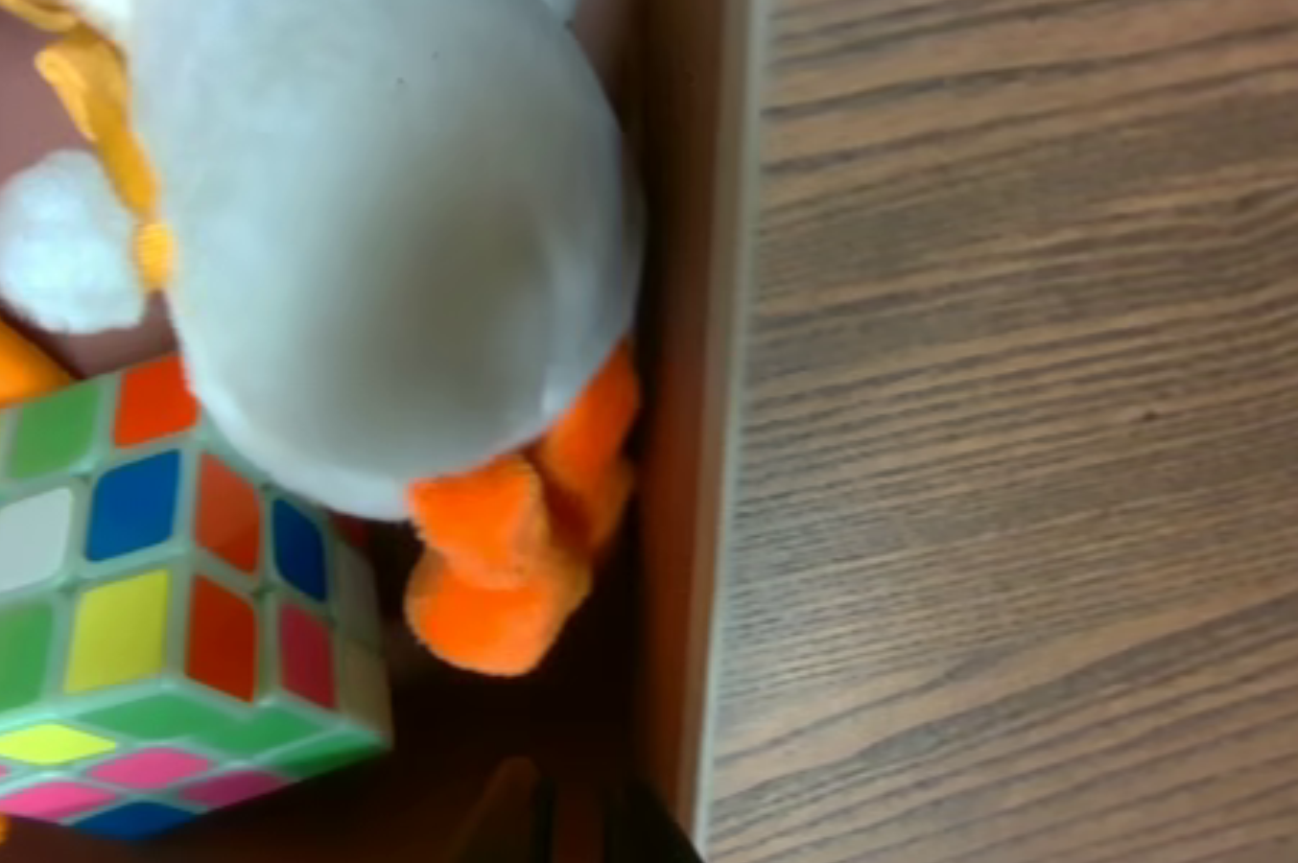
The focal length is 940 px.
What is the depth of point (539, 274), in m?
0.115
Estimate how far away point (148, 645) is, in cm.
12.1
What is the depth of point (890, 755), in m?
0.225
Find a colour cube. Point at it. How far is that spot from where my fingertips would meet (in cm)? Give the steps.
Where the fingertips would meet: at (570, 799), depth ≈ 9.5 cm
Colour cube: at (125, 668), depth ≈ 12.0 cm
Ahead = object depth − fingertip depth = 12.0 − 9.5 = 2.5 cm
Right of the fingertips ≈ -5.8 cm
Down from the fingertips ≈ -0.8 cm
Distance = √(ahead² + right² + down²) = √(2.5² + (-5.8)² + (-0.8)²) = 6.4 cm
